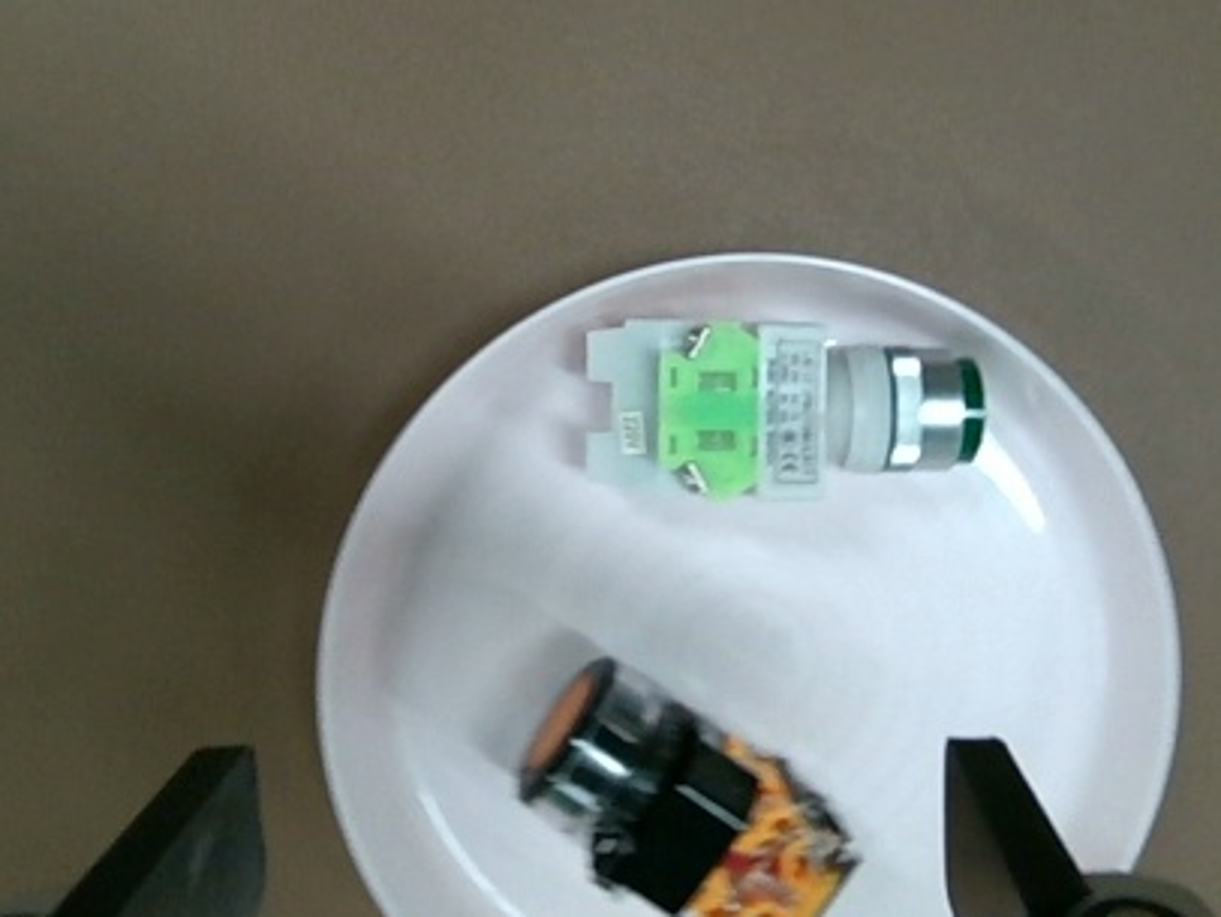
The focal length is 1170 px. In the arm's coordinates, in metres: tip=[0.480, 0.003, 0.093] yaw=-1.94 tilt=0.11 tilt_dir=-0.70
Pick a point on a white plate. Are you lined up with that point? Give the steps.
White plate: pixel (888, 617)
Where the gripper would land: (610, 599)
Offset right in the picture ~ 0.062 m
Offset up in the picture ~ -0.006 m
Picture right, in the arm's axes = (cos(yaw), sin(yaw)) = (cos(-1.94), sin(-1.94)) = (-0.361, -0.933)
Picture up, in the arm's axes = (-sin(yaw), cos(yaw)) = (0.933, -0.361)
Move = offset right * picture right + offset up * picture up = 0.062 * (-0.361, -0.933) + (-0.006) * (0.933, -0.361) = (-0.028, -0.056) m
New position = tip + move = (0.480, 0.003) + (-0.028, -0.056) = (0.452, -0.053) m
Length of the move = sqrt((-0.028)**2 + (-0.056)**2) = 0.063 m
Lined up (within 0.02 m)? 0.063 >= 0.02, so no
